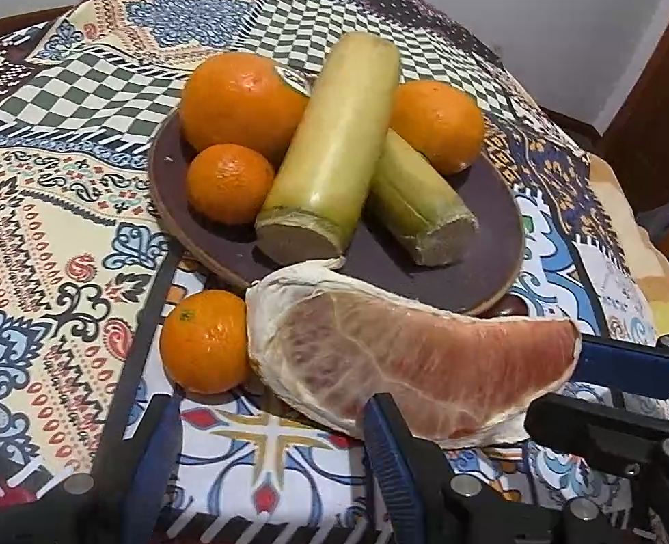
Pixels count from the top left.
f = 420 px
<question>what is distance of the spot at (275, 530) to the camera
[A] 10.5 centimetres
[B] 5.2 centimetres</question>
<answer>[A] 10.5 centimetres</answer>
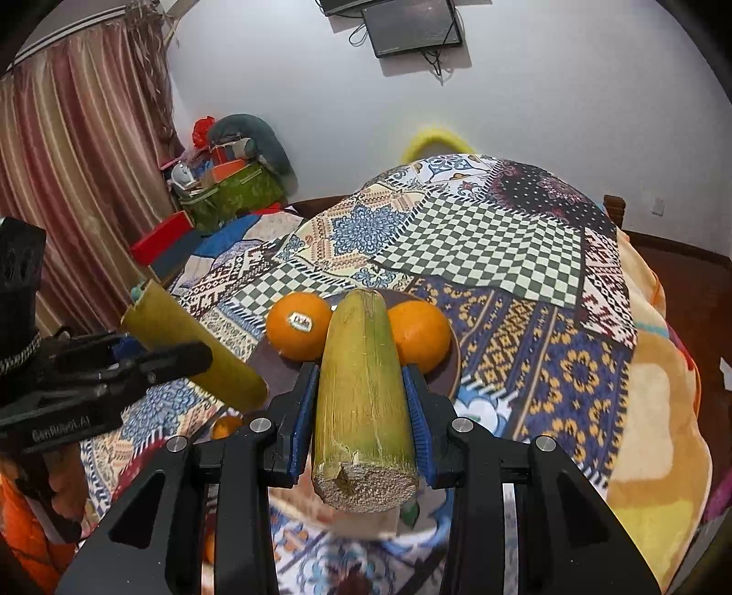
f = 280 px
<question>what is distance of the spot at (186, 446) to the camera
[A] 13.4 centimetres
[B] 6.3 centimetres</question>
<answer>[B] 6.3 centimetres</answer>
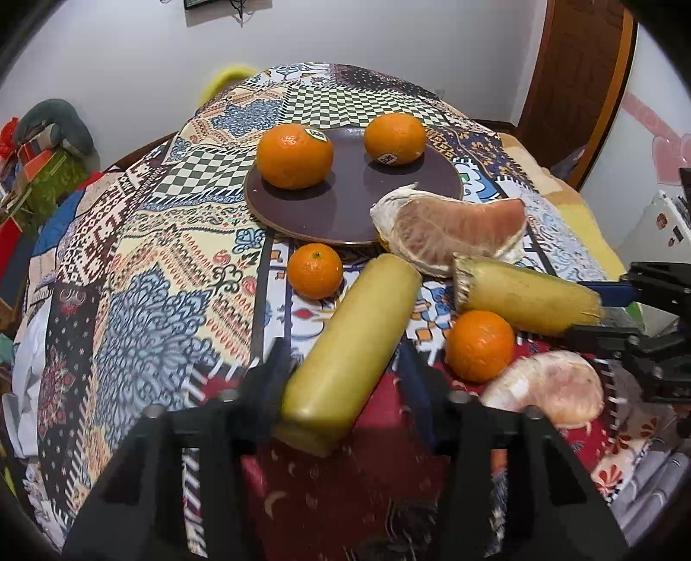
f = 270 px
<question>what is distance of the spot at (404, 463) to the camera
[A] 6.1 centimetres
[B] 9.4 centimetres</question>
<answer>[B] 9.4 centimetres</answer>
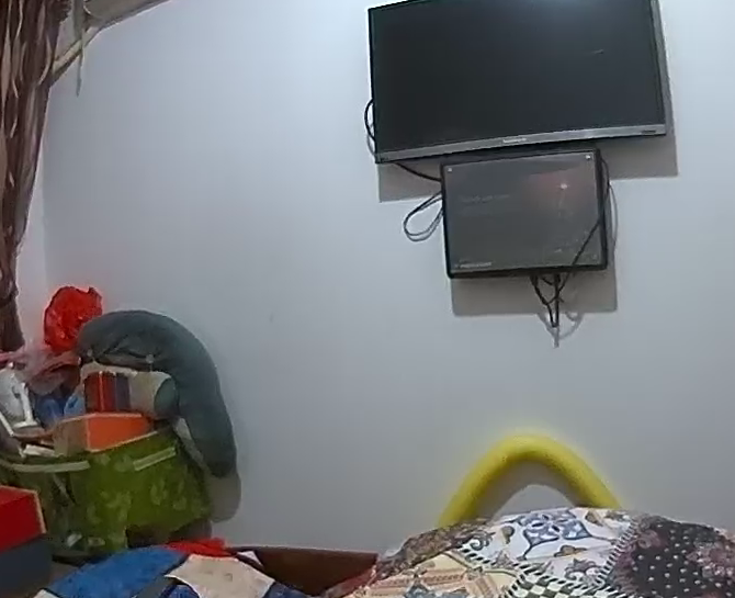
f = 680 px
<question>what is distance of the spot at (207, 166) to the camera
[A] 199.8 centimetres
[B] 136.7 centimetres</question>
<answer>[A] 199.8 centimetres</answer>
